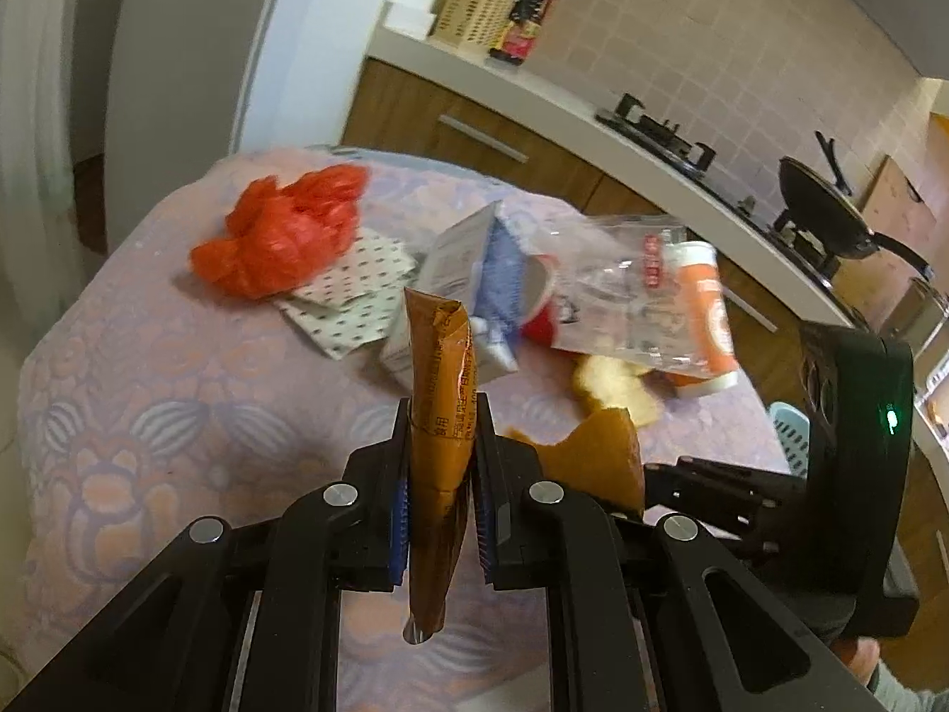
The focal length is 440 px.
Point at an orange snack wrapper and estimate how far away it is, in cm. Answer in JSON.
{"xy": [442, 402], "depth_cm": 9.0}
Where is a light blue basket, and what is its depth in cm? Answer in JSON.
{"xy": [790, 433], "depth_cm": 55.0}
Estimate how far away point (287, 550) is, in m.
0.059
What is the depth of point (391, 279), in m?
0.258
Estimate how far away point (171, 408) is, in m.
0.156
